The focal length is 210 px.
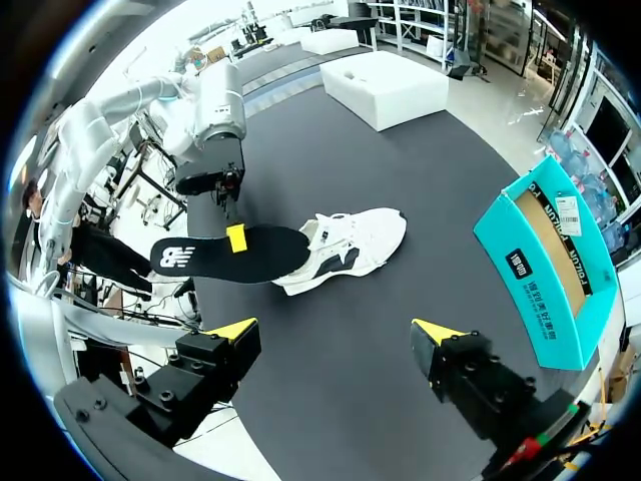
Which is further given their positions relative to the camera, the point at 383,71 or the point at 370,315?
the point at 383,71

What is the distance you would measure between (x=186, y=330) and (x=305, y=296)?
2.920ft

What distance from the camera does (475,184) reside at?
443 mm

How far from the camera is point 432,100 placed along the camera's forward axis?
50.9cm

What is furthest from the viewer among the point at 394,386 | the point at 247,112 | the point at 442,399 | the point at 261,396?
the point at 247,112

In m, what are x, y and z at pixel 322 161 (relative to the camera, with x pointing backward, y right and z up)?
(-0.551, -0.037, 0.235)

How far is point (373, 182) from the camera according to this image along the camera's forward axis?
1.625 ft

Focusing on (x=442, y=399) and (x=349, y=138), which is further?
(x=349, y=138)

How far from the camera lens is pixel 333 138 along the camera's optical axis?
582 mm

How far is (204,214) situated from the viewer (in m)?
0.574

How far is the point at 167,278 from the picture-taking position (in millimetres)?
1486

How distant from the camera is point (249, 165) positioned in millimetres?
610

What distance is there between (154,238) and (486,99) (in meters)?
3.545

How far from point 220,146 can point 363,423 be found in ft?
1.817

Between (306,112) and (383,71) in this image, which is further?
(306,112)

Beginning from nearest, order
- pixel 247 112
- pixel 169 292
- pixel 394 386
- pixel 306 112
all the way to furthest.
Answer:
pixel 394 386
pixel 306 112
pixel 247 112
pixel 169 292

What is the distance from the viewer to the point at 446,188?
45.4 cm

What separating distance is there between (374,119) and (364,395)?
690mm

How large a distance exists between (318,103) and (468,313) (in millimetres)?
836

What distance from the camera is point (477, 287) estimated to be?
14.22 inches

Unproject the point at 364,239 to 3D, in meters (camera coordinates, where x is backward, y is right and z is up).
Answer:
(-0.372, 0.051, 0.011)

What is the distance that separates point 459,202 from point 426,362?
0.459 metres

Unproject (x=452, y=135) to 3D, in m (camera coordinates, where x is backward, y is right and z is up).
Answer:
(-0.515, 0.363, 0.344)
